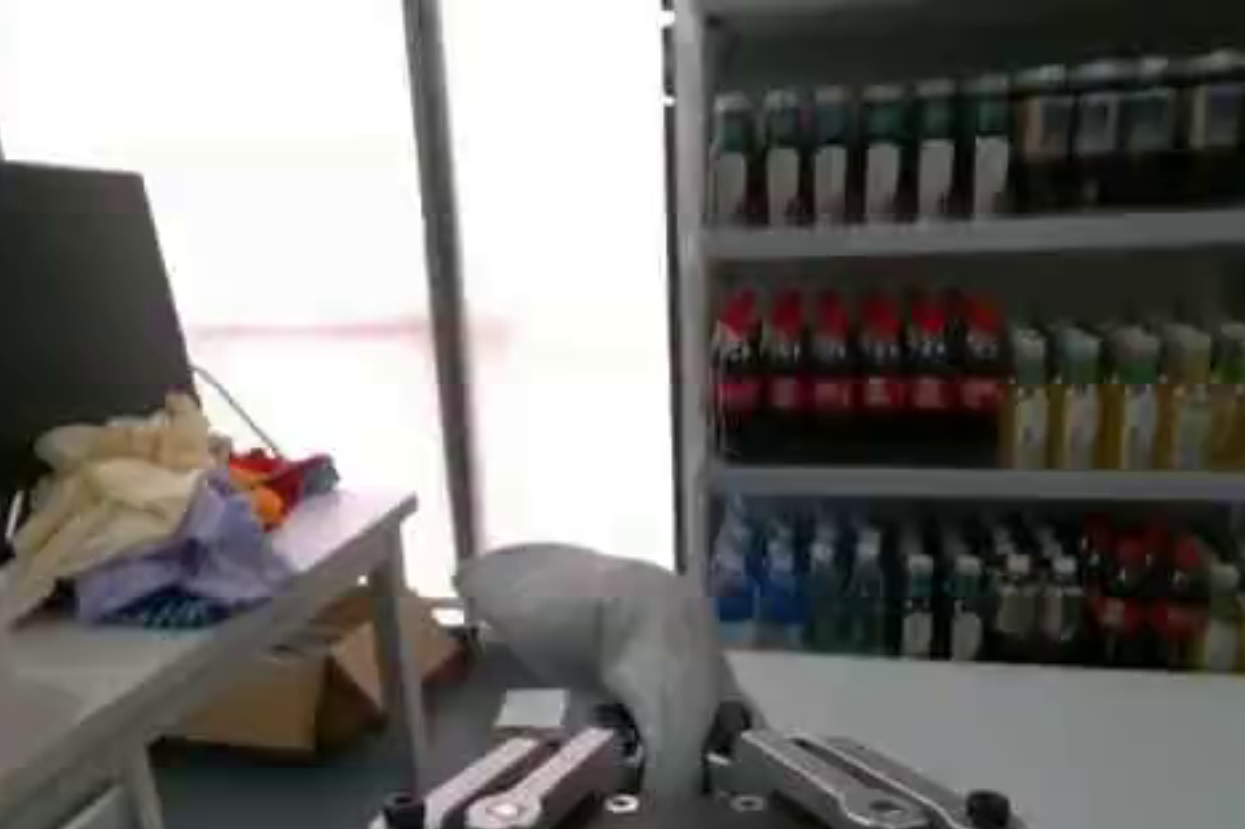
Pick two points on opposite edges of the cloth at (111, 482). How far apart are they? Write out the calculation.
Physical size ≈ 21.8 cm
Endpoints: (17, 534), (209, 429)
Apparent size = √((209 - 17)² + (534 - 429)²) = 219 px
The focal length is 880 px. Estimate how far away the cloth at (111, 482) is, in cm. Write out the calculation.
Depth = focal length · physical size / apparent size = 880 · 21.8 / 219 = 87.6 cm
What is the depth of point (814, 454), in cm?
137.6
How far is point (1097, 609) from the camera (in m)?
1.34
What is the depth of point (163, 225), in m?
2.19
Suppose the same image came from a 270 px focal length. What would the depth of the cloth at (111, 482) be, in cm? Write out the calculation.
Depth = focal length · physical size / apparent size = 270 · 21.8 / 219 = 26.9 cm
